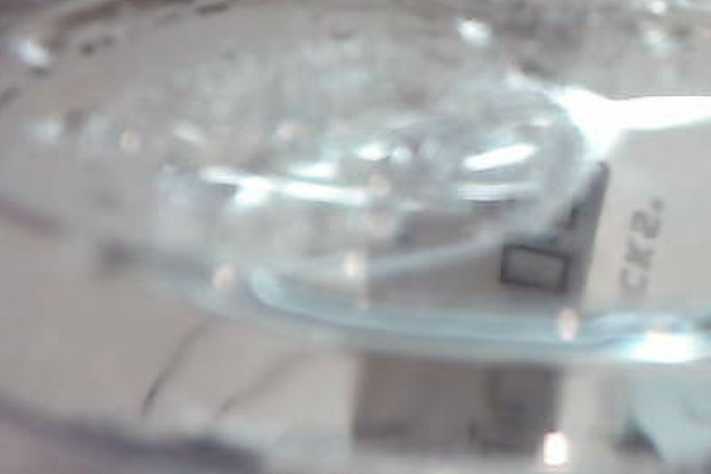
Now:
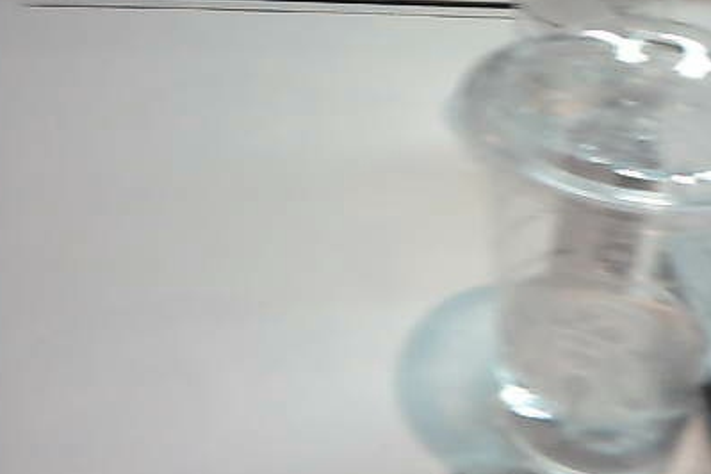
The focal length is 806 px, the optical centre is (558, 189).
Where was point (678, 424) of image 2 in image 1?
out of view
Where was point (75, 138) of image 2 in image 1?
out of view
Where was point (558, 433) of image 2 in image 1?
out of view
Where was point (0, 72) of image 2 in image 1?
out of view
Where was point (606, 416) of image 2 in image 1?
out of view
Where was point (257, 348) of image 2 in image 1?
out of view
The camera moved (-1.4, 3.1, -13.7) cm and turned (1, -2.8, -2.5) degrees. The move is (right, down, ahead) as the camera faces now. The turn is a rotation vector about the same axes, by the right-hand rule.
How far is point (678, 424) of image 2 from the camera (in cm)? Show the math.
In image 1: out of view, so can't triangulate
Estimated depth ≈ 25.4 cm
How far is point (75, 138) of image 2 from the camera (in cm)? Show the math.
In image 1: out of view, so can't triangulate
Estimated depth ≈ 39.6 cm
